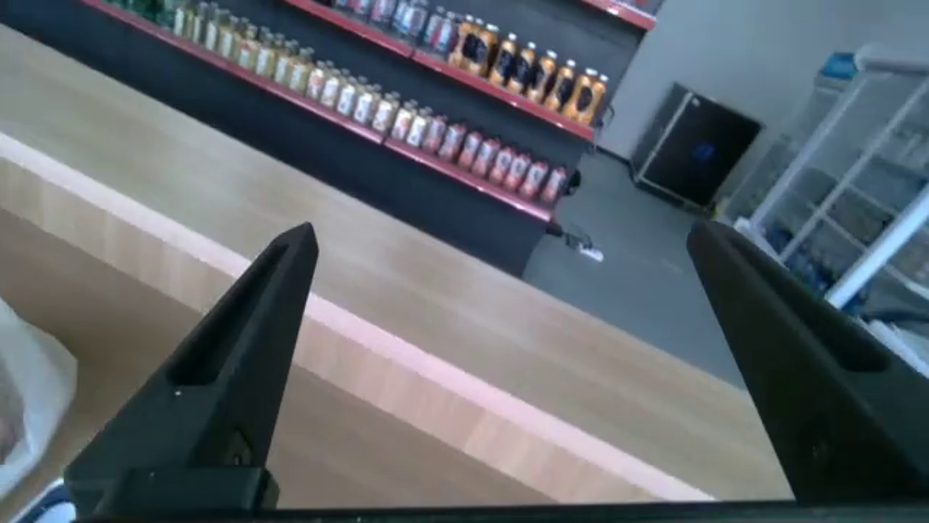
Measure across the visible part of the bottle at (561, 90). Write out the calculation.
Physical span ≈ 19.4 cm
Edges: (552, 110), (574, 62)
Span in the image = √((574 - 552)² + (110 - 62)²) = 53 px
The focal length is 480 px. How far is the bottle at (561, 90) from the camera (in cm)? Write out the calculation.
Depth = focal length × physical span / span in the image = 480 × 19.4 / 53 = 175.7 cm
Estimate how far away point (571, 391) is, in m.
0.370
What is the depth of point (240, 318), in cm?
9.1
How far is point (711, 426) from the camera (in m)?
0.408
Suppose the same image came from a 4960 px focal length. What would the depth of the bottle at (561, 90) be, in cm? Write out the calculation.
Depth = focal length × physical span / span in the image = 4960 × 19.4 / 53 = 1815.5 cm
